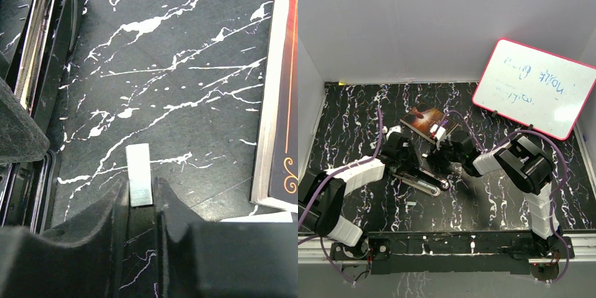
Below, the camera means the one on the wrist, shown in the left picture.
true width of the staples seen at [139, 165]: 1.2 cm
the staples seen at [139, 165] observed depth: 14.8 cm
